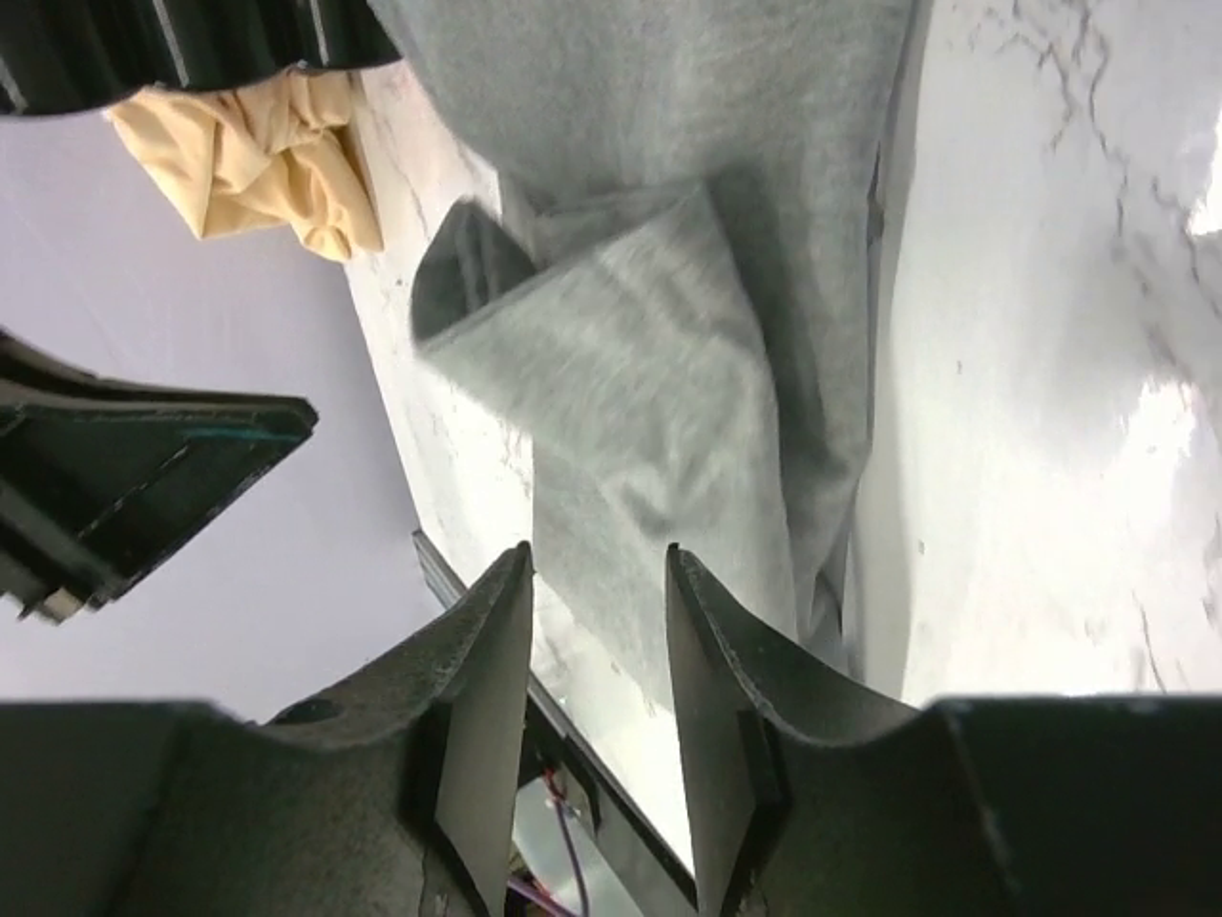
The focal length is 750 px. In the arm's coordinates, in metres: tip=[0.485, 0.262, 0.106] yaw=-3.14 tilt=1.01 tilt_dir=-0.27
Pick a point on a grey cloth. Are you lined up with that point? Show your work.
Grey cloth: pixel (600, 104)
Spot straight below the gripper: (906, 420)
Gap right in the image ~ -0.116 m
Gap up in the image ~ 0.059 m
Image right, in the arm's axes = (cos(yaw), sin(yaw)) = (cos(-3.14), sin(-3.14)) = (-1.000, -0.002)
Image up, in the arm's axes = (-sin(yaw), cos(yaw)) = (0.002, -1.000)
Move = gap right * image right + gap up * image up = -0.116 * (-1.000, -0.002) + 0.059 * (0.002, -1.000) = (0.116, -0.059) m
Target = tip + move = (0.485, 0.262) + (0.116, -0.059) = (0.601, 0.203) m
Distance to move = sqrt(0.116**2 + (-0.059)**2) = 0.130 m
Lined up (within 0.02 m)? 0.130 >= 0.02, so no
